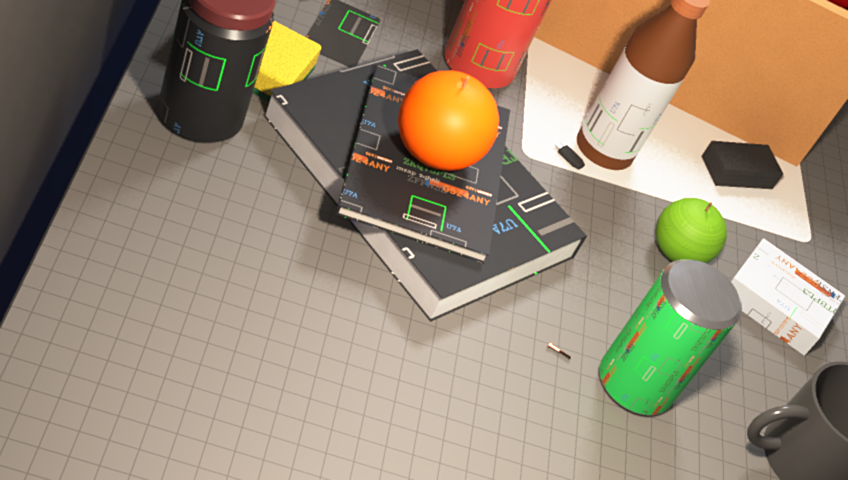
<question>Determine whether the book at x=415, y=186 or the card at x=343, y=32 is closer to the camera. Tell me briefly.</question>
<answer>The book is in front.</answer>
<question>From this vantage point, how far off is the plug at x=570, y=156? Report lengths in centimetres. No need to be exact. Tell me briefly.</question>
<answer>Looks like 120 cm.</answer>
<question>distance camera the bottle at x=641, y=85
Report lengths in centimetres. No need to be exact. Tell me briefly.</question>
<answer>Somewhere near 115 cm.</answer>
<question>depth from camera for pixel x=712, y=5
Report lengths in centimetres. No need to be exact. Tell me briefly.</question>
<answer>123 cm, roughly.</answer>
<question>Checking: how far is pixel x=446, y=222 from my camera right now? Report lengths in centimetres. No need to be exact. Tell me briefly.</question>
<answer>Close to 105 cm.</answer>
<question>Give the depth of pixel x=168, y=9 relative to the camera. Report lengths in centimetres. No need to be exact. Tell me briefly.</question>
<answer>It's about 118 cm away.</answer>
